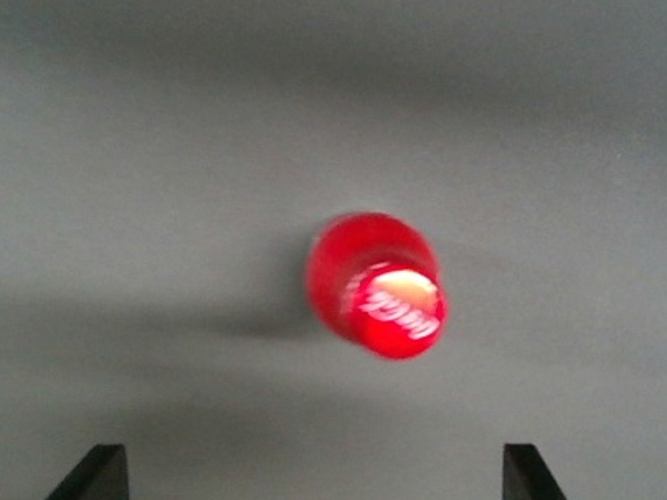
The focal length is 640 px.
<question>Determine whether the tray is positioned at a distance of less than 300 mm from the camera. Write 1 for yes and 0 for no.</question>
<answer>I can't tell, because I don't see any tray.</answer>
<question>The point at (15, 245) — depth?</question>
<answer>Approx. 336 mm.</answer>
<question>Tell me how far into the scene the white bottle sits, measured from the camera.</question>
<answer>I'd need a view that shows the white bottle, and this one doesn't.</answer>
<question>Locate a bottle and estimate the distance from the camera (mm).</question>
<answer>(377, 283), 186 mm</answer>
